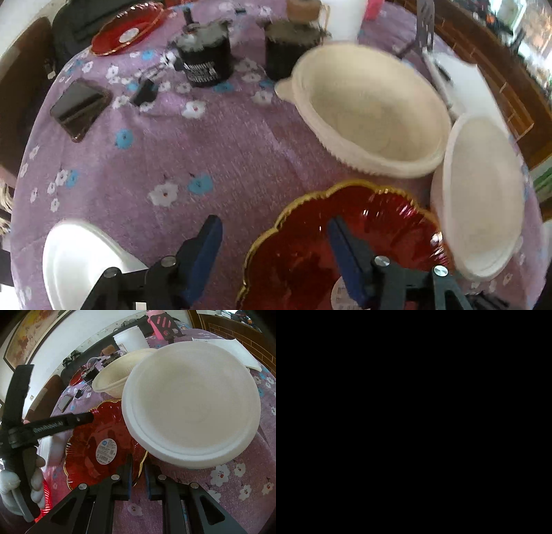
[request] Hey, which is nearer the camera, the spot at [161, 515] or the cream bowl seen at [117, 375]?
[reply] The spot at [161, 515].
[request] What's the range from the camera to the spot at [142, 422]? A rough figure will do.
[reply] 11 centimeters.
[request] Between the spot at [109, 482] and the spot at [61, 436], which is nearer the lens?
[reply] The spot at [109, 482].
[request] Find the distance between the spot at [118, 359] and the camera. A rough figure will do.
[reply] 21 centimeters.
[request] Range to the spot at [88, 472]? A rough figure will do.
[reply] 15 centimeters.
